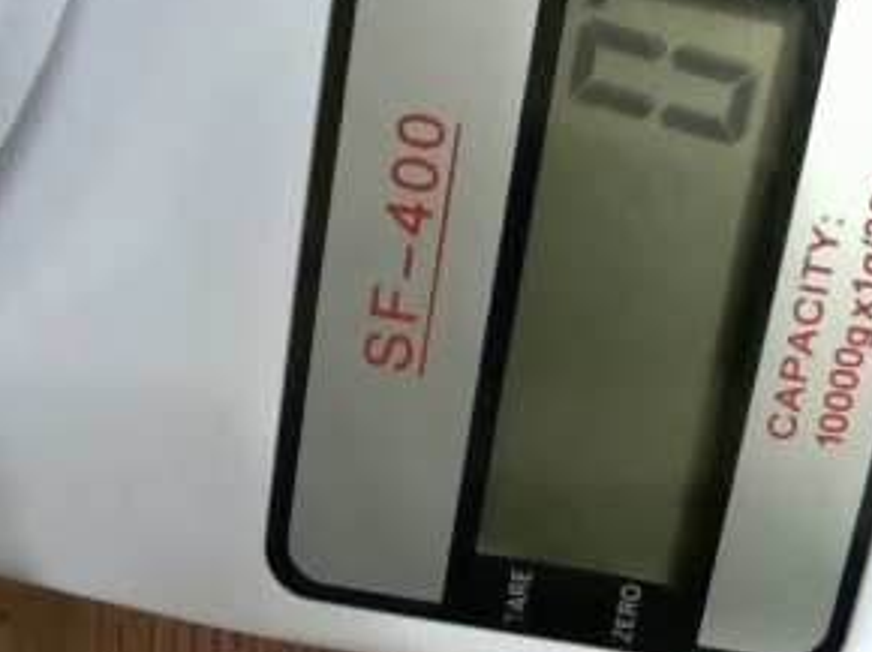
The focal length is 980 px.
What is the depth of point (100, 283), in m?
0.087
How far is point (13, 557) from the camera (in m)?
0.094
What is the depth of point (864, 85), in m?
0.083
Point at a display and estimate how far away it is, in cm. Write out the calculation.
Position in the image: (675, 52)
Edge pixels: (524, 258), (738, 295)
Size in pixels = sqrt((738 - 524)**2 + (295 - 258)**2) = 217 px
Actual size ~ 1.9 cm
Distance = focal length * actual size / size in pixels = 980 * 1.9 / 217 = 8.6 cm
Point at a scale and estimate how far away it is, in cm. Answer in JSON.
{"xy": [362, 292], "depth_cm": 8.7}
